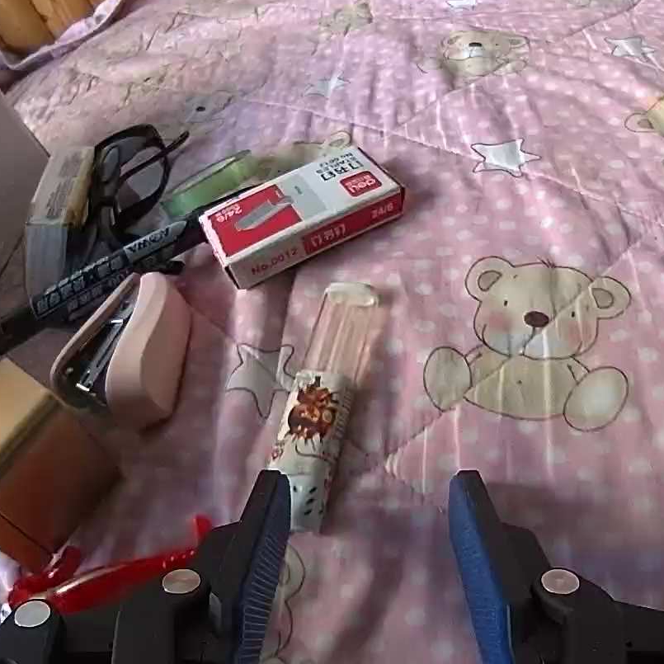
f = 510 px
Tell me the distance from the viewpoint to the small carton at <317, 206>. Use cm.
Close to 18.6 cm.
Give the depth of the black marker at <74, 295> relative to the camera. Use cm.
Maybe 19.8 cm.
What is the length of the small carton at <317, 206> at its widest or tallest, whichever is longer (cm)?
It's 7.3 cm long.
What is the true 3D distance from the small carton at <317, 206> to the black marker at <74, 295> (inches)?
Looks like 4.5 in.
